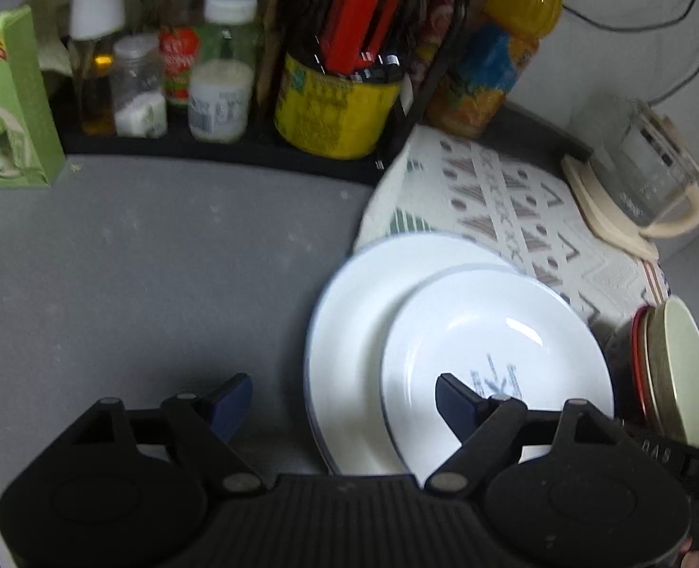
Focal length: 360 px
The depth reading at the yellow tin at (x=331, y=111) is 0.25 metres.
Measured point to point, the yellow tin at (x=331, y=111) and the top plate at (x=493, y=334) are 0.20 metres apart.
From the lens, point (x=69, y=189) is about 0.23 metres away.
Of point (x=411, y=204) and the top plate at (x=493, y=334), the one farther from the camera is point (x=411, y=204).
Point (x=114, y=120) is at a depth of 0.24 metres.
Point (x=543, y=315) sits 0.24 metres from the camera.
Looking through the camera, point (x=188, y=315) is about 0.22 metres away.
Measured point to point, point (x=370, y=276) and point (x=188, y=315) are 0.12 metres apart.
